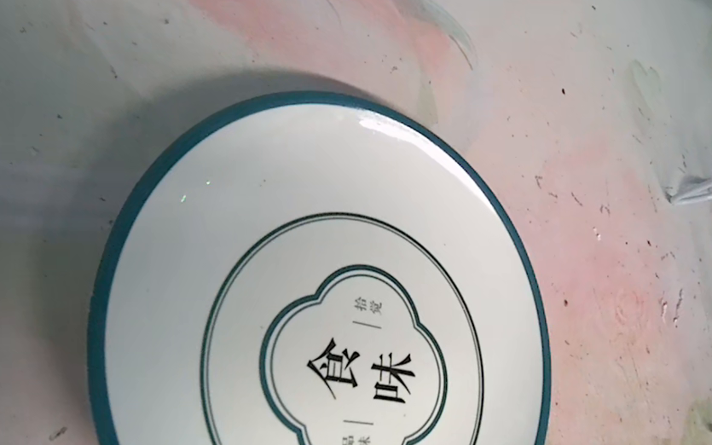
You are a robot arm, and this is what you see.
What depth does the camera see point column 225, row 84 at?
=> About 23.1cm from the camera.
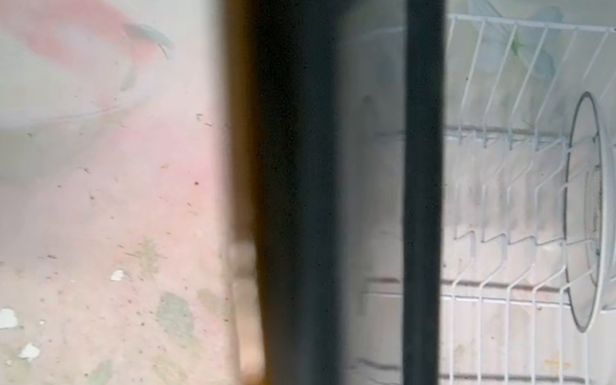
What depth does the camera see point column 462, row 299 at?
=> About 44.8cm from the camera.
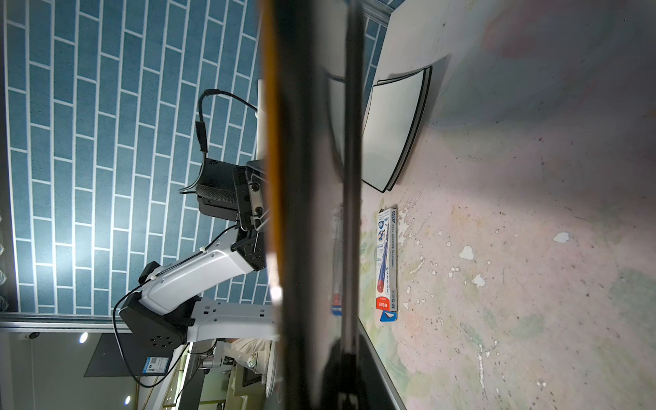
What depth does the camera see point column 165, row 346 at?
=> About 38.2cm from the camera.
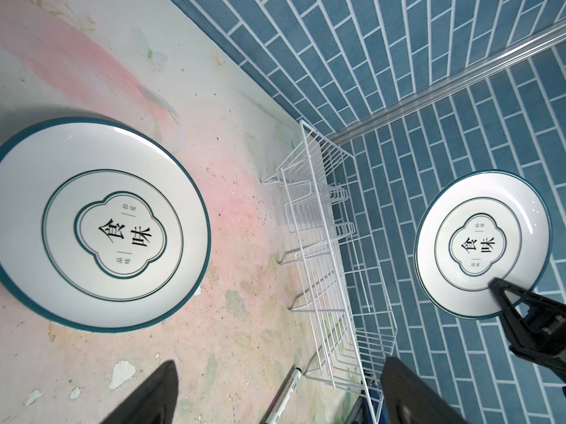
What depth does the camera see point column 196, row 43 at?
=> About 39.9cm from the camera.
